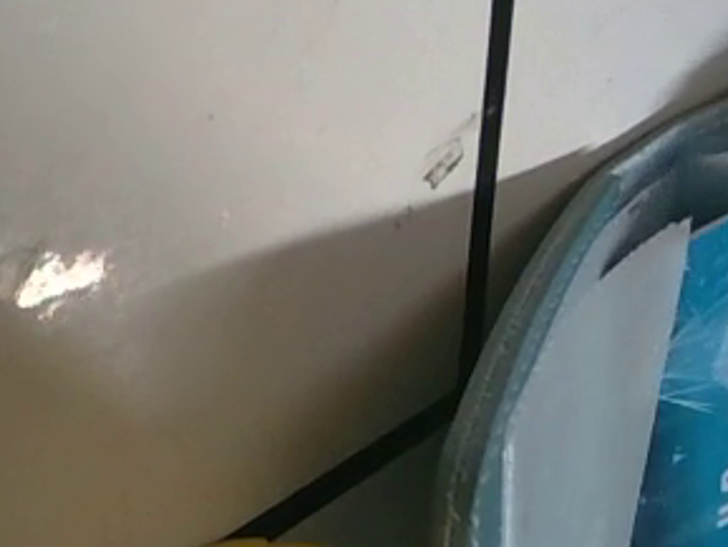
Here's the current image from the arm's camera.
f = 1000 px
- Point (74, 109): less than 10 cm from camera?
- Yes
- How much further from the camera does point (580, 253) appear to be than point (238, 298)? In cm, please. No need to be exact.
- Approximately 3 cm.
- What is the distance between the camera and point (112, 112)? In cm, please. No need to be exact.
- It's about 6 cm away.
- Depth ordering question: point (394, 407) in front of point (8, 248) relative to the camera?
- No
- Roughly how far is point (238, 298) from point (394, 407) in the actual scene? In cm, please. No need to be exact.
- My estimate is 3 cm.
- How much distance separates the camera from point (633, 409)? In cm, please. No need to be exact.
- 13 cm or so.
- What is the direct line distance between point (633, 409) and point (580, 253)? In cm, please. No need to be exact.
- ~3 cm
